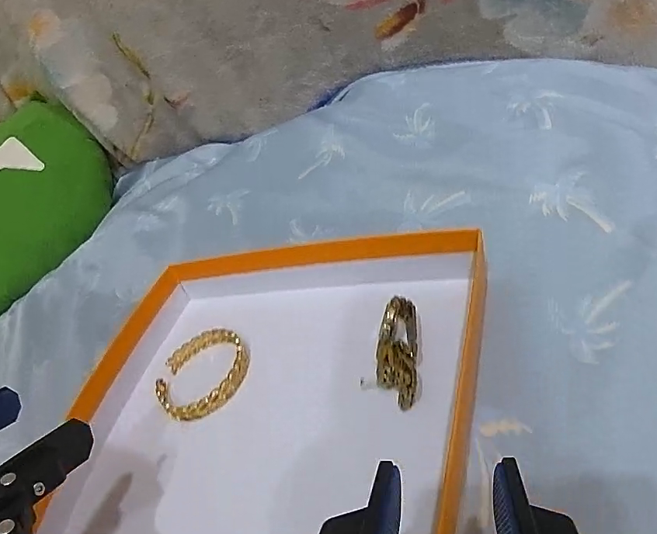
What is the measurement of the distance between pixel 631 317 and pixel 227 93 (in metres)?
0.438

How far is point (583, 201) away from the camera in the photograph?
0.823ft

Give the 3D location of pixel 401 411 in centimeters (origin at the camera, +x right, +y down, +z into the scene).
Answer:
(3.0, 6.1, 19.5)

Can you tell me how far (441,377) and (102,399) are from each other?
18.8 cm

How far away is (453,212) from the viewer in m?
0.292

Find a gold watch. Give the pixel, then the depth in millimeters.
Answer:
(398, 352), 213 millimeters

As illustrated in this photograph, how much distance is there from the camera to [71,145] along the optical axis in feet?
1.844

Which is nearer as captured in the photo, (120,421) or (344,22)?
(120,421)

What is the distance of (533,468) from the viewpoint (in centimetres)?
15.3

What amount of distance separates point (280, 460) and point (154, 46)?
1.458ft

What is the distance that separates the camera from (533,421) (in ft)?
0.552

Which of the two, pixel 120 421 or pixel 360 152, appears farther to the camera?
pixel 360 152

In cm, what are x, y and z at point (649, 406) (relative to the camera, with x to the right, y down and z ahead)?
(12.4, 5.1, 15.1)

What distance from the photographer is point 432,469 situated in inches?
6.59

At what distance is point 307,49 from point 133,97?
227 mm

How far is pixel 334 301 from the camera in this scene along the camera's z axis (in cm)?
26.7

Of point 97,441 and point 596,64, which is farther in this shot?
point 596,64

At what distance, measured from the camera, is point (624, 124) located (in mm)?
266

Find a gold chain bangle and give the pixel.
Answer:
(203,373)
